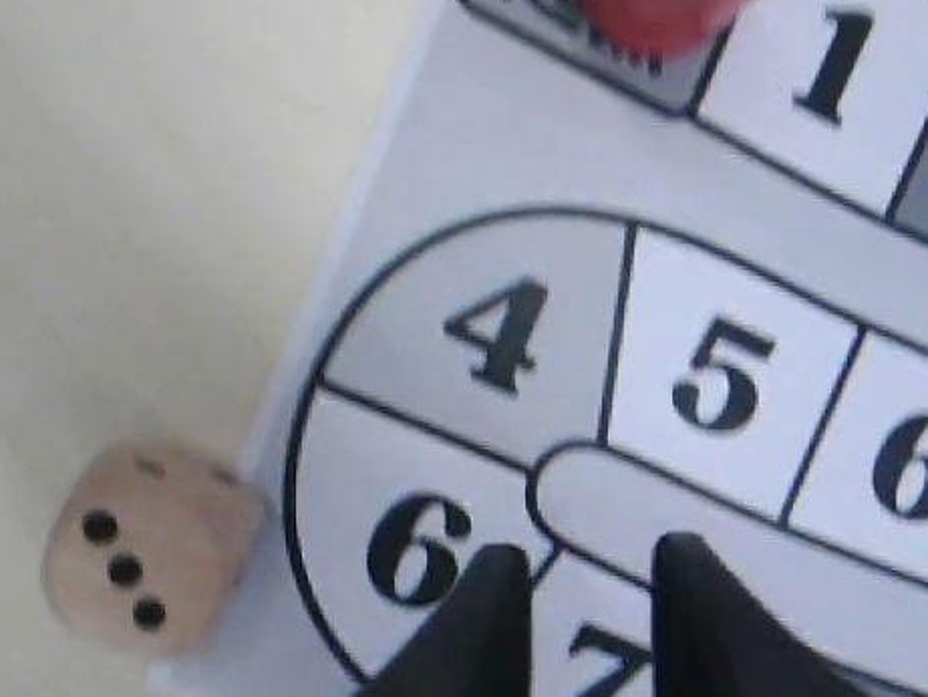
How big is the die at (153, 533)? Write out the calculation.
Actual size ≈ 3.9 cm
Edge pixels: (104, 643), (192, 449)
Apparent size = √((192 - 104)² + (643 - 449)²) = 213 px
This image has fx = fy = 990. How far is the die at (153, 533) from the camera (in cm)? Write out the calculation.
Depth = focal length × actual size / apparent size = 990 × 3.9 / 213 = 18.1 cm
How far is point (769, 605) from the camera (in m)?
0.216
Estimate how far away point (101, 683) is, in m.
0.198
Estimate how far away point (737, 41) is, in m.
0.203
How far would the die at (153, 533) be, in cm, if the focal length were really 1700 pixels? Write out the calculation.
Depth = focal length × actual size / apparent size = 1700 × 3.9 / 213 = 31.1 cm
